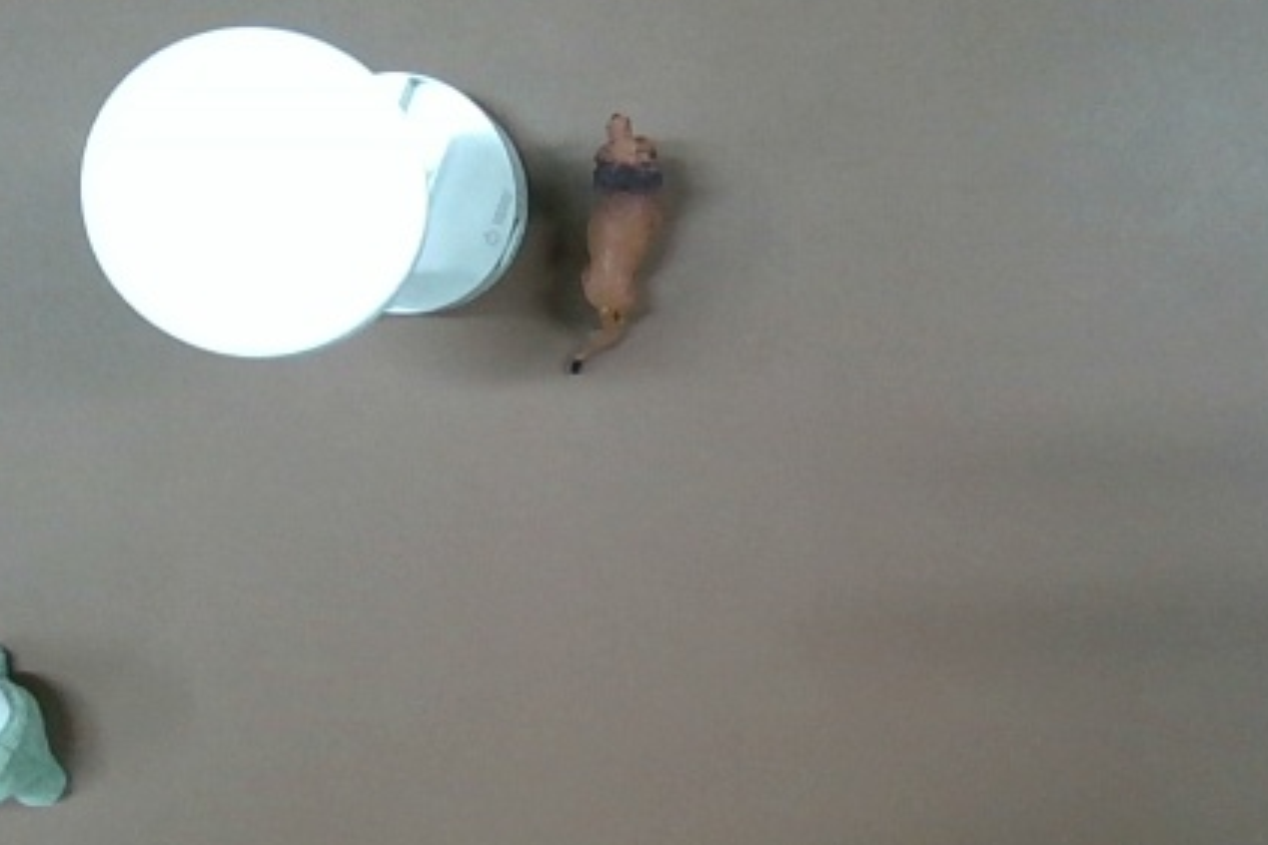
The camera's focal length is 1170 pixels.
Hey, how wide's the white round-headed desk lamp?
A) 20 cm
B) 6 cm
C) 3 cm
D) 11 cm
D) 11 cm

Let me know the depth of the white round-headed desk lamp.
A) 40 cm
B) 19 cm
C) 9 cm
A) 40 cm

